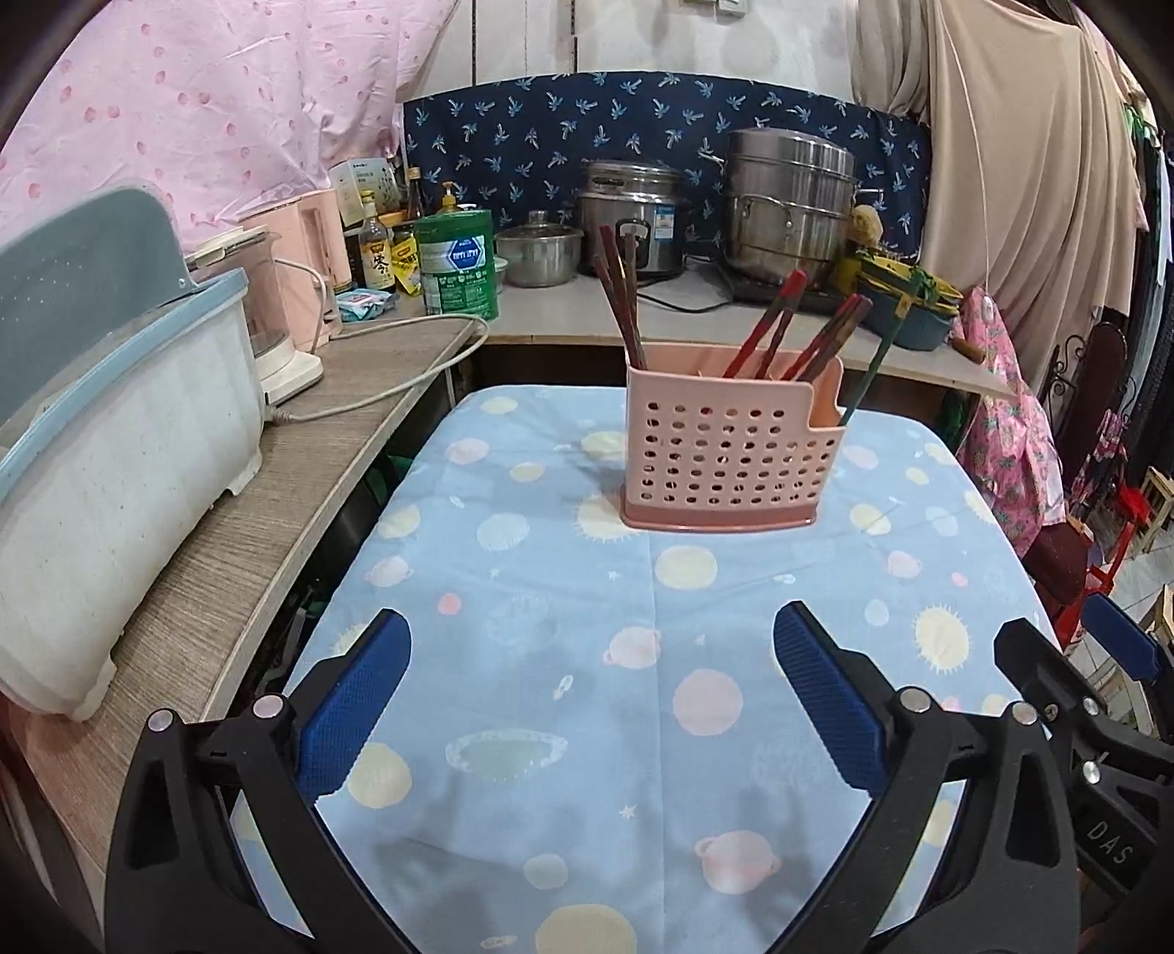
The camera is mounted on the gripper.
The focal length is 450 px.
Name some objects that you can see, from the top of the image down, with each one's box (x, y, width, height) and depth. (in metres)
- silver metal pot: [723, 128, 134, 160], 0.663 m
- silver metal pot: [577, 161, 109, 118], 0.790 m
- glass sauce bottle: [406, 167, 17, 55], 0.912 m
- glass sauce bottle: [359, 191, 36, 100], 0.798 m
- green can: [415, 210, 83, 110], 0.619 m
- silver metal pot: [495, 211, 88, 77], 0.822 m
- red chopstick: [755, 269, 53, 110], 0.247 m
- pink plastic utensil holder: [621, 343, 225, 189], 0.339 m

